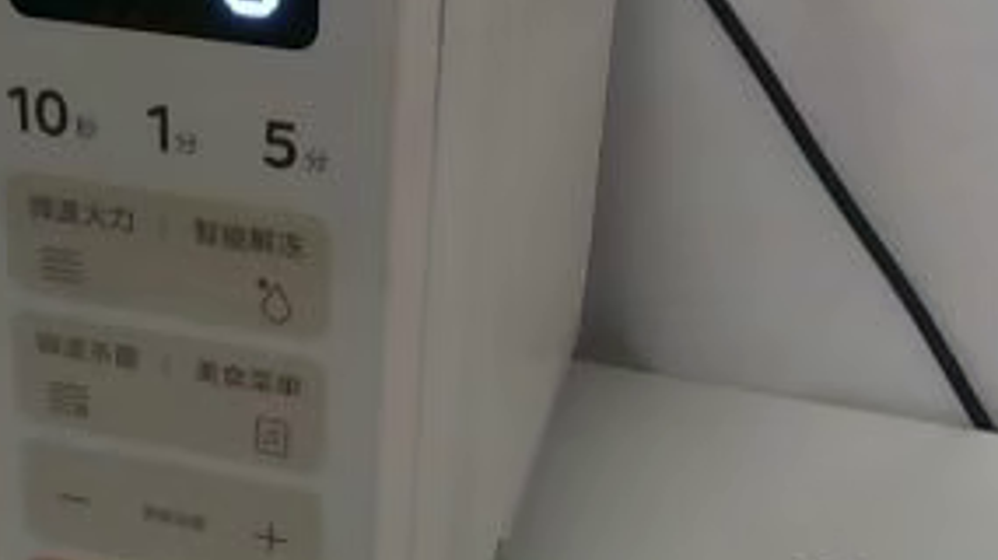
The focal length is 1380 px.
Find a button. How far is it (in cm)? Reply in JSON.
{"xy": [110, 505], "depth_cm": 25.5}
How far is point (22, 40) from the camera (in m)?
0.226
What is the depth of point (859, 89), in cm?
49.4
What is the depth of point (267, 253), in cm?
22.9
